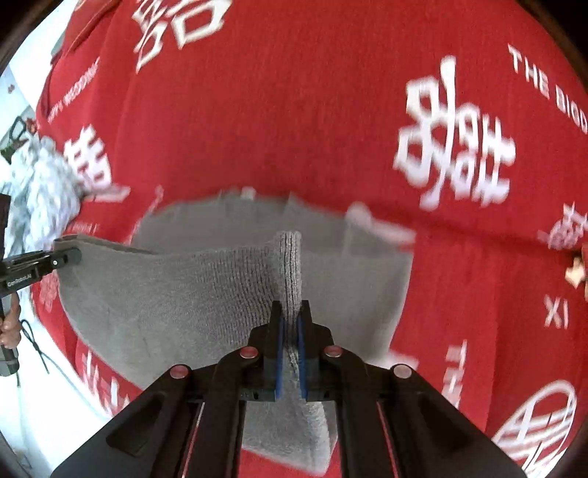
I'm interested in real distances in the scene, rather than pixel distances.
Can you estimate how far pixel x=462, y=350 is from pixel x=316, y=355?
25.2 centimetres.
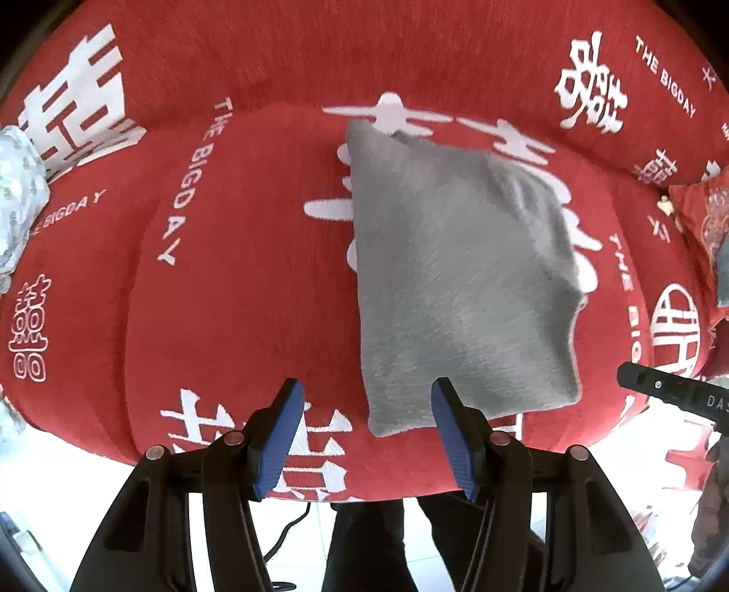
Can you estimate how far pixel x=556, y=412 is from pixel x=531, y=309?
13.4 centimetres.
